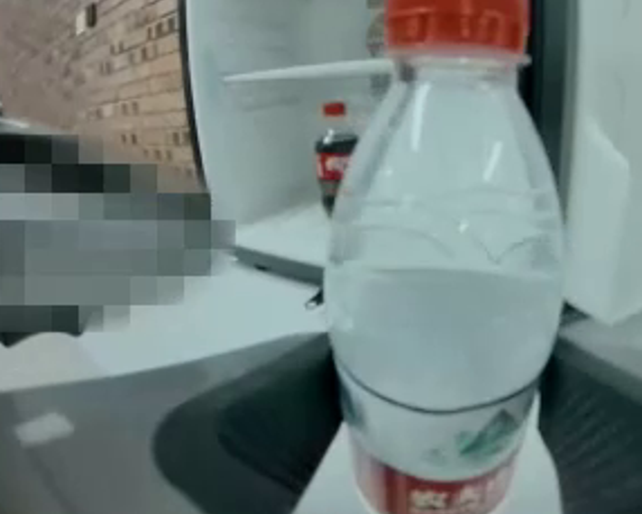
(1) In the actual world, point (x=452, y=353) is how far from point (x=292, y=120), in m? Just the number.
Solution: 0.538
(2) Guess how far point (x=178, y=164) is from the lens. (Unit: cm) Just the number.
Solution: 119.7
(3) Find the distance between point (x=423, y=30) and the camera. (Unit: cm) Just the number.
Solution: 5.1
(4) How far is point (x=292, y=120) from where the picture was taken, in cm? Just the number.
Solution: 53.9
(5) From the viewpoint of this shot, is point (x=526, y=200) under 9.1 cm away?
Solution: Yep.
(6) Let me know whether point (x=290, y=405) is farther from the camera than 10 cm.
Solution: Nope.
